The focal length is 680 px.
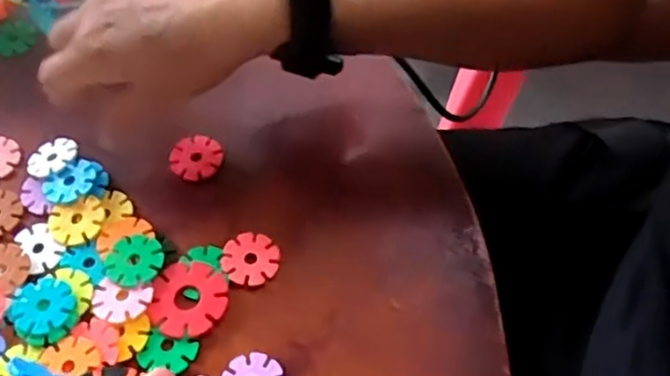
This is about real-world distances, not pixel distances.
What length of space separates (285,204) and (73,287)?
0.412ft

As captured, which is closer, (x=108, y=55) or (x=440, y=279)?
(x=108, y=55)

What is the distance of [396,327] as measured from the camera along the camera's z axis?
360mm

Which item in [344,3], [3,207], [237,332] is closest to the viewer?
[344,3]

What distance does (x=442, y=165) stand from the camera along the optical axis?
1.386 ft

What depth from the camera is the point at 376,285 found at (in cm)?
37.5

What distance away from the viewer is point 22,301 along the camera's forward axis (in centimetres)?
36.0

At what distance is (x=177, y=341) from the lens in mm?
357

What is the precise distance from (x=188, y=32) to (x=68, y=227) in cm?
14.2

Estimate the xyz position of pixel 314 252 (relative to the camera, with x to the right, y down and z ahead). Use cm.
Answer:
(-1.2, 3.7, 38.8)

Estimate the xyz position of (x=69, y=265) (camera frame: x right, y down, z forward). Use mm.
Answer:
(-147, 43, 378)

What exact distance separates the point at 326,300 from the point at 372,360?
0.134 ft

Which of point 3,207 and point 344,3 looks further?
point 3,207

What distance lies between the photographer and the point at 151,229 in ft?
1.277

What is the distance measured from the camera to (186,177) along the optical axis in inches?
16.23

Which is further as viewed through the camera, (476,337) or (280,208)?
(280,208)

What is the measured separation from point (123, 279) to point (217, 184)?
0.079 meters

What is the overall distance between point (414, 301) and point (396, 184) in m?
0.080

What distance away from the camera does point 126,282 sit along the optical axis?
1.214 feet

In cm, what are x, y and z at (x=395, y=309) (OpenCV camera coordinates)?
(3.2, 6.5, 36.6)

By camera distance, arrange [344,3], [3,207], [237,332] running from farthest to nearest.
[3,207] > [237,332] > [344,3]

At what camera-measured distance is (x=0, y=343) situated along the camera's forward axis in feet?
1.168

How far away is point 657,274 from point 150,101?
254mm
